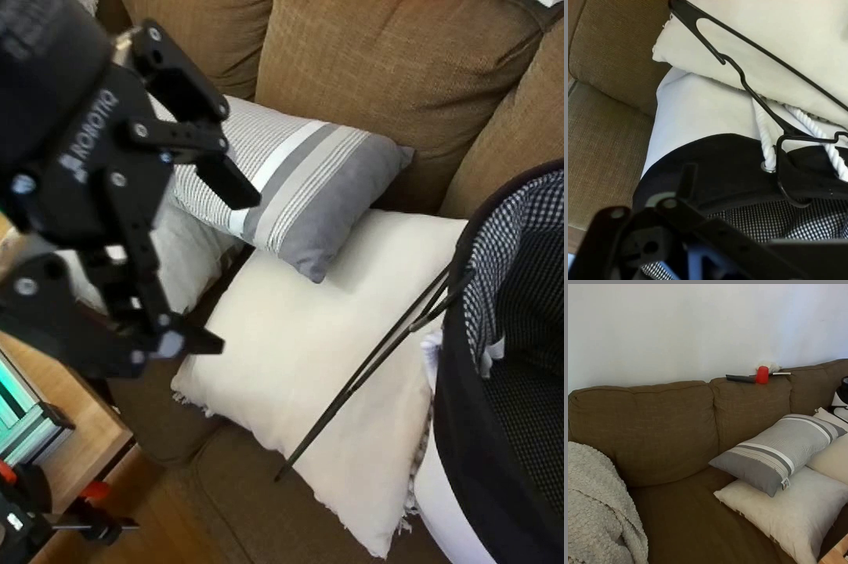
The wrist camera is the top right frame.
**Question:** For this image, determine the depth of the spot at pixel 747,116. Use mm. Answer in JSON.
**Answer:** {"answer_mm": 462}

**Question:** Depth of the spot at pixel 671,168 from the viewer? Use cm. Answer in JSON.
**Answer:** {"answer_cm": 39.7}

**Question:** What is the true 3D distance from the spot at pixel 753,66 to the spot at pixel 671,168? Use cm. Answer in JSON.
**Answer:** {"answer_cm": 21.0}

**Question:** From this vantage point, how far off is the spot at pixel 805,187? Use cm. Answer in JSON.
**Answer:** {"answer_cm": 32.6}

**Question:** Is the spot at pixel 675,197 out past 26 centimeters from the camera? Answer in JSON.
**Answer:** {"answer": false}

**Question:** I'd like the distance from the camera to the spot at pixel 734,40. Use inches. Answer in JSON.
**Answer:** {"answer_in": 17.7}

